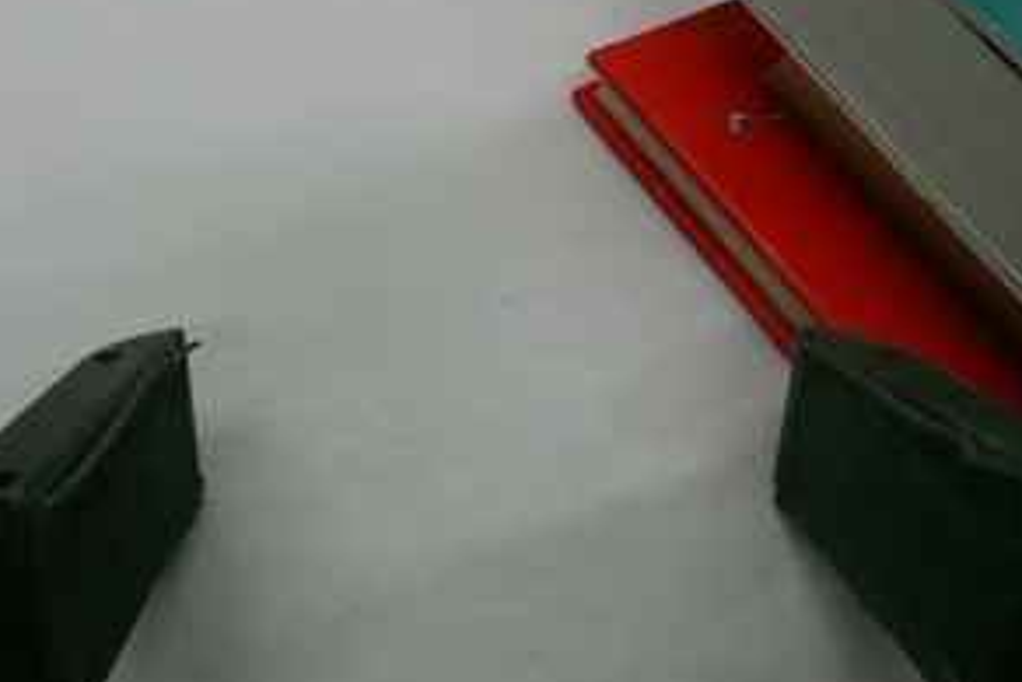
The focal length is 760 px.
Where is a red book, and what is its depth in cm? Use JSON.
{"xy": [810, 253], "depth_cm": 10.6}
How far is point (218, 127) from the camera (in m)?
0.132
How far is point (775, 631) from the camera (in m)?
0.093
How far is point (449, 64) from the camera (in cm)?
14.0
